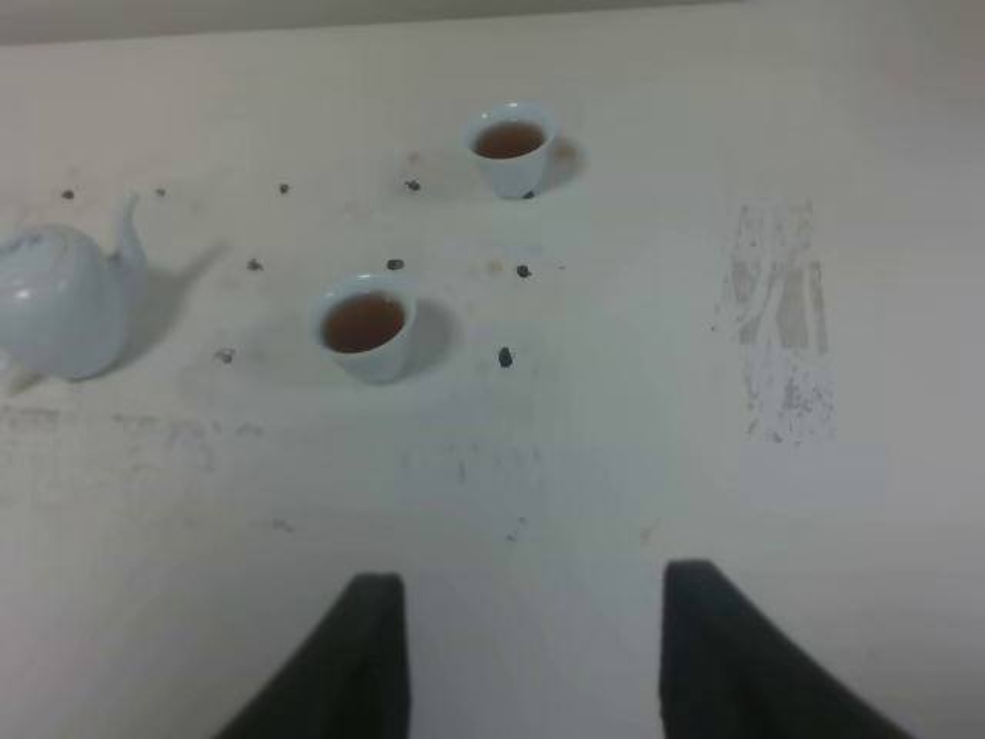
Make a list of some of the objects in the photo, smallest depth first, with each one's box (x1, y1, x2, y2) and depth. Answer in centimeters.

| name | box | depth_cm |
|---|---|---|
| white tea cup | [311, 273, 417, 383] | 46.9 |
| white teapot | [0, 194, 148, 380] | 48.5 |
| white tea cup | [465, 102, 557, 199] | 55.7 |

